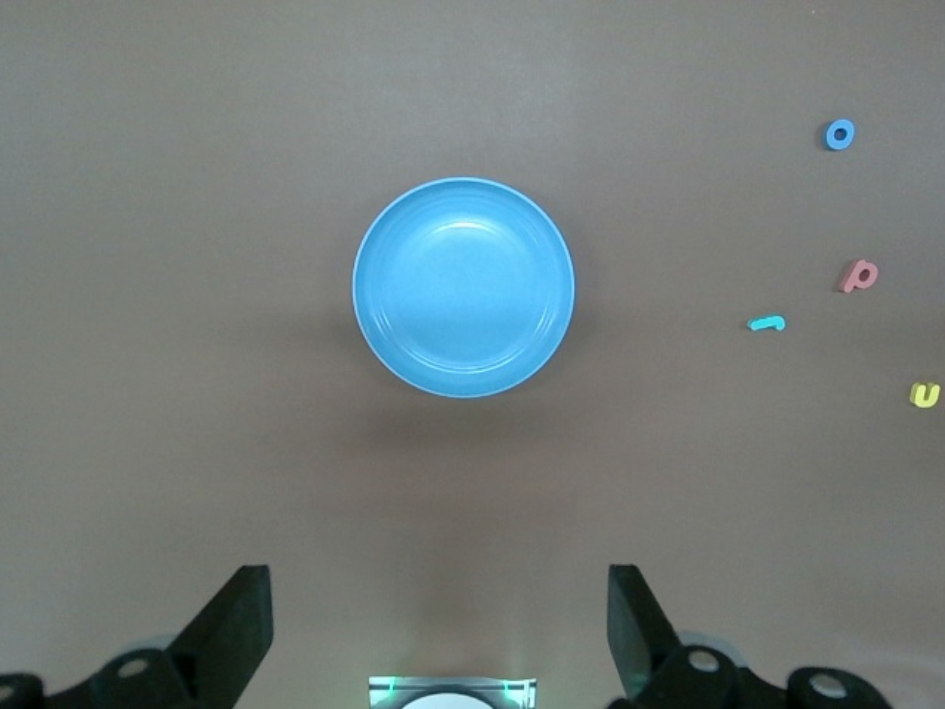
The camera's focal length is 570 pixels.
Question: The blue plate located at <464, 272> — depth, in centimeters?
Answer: roughly 53 cm

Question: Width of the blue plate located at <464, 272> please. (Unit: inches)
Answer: roughly 8 in

